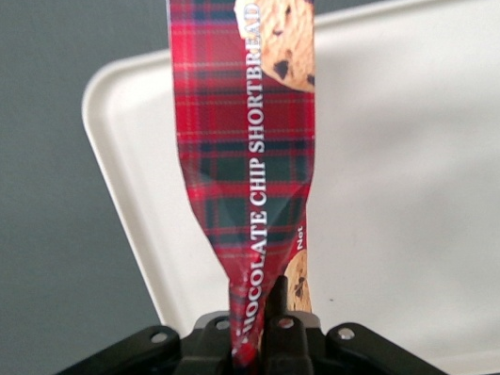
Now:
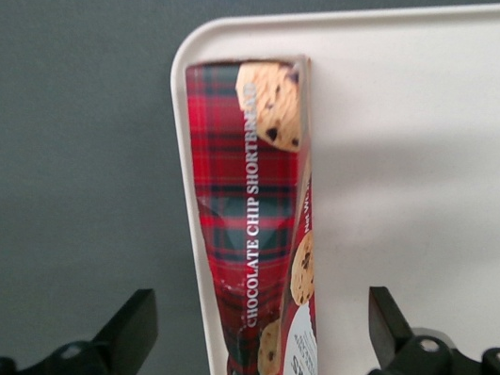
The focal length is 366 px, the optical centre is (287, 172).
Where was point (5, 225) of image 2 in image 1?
out of view
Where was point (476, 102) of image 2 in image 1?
[366, 105]
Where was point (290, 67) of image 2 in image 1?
moved
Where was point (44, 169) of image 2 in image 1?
[9, 218]
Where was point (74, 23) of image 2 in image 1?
[2, 94]
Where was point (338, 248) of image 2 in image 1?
hidden
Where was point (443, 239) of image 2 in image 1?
[363, 231]
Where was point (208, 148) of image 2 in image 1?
moved
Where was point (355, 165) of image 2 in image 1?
hidden
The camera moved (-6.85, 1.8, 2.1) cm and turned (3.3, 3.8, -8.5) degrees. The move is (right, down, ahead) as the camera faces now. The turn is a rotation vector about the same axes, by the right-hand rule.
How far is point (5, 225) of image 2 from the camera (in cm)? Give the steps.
In image 1: out of view, so can't triangulate
Depth by eye ≈ 22.8 cm
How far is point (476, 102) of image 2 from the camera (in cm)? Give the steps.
In image 1: (366, 105)
Lens distortion: small
Without the rotation = (366, 105) rotated by (-3.3, -3.8, 8.5) degrees = (348, 138)
Shift in x = 348 - 476 = -128 px
Pixels from centre = 348 - 287 = 61 px
Depth = (focal length * move right - pixels from centre * move ahead) / shift = (366 * (-6.85) - 61 * 2.1) / (-128) = (-2507.1 - 128.1) / (-128) = -2635.2 / (-128) = 20.6 cm
